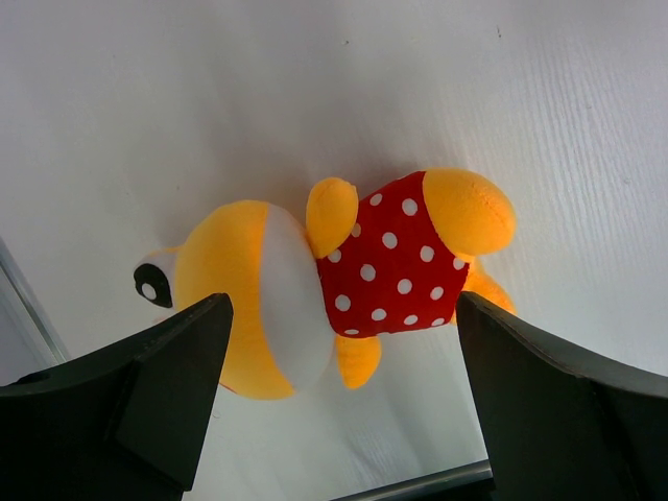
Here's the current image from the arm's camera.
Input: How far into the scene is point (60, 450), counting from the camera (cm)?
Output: 6.2
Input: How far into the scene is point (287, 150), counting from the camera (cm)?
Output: 25.1
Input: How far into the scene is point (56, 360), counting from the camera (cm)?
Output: 30.3
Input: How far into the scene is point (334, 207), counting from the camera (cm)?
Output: 19.0
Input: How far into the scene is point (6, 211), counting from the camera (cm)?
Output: 27.4
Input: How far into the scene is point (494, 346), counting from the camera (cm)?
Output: 11.2
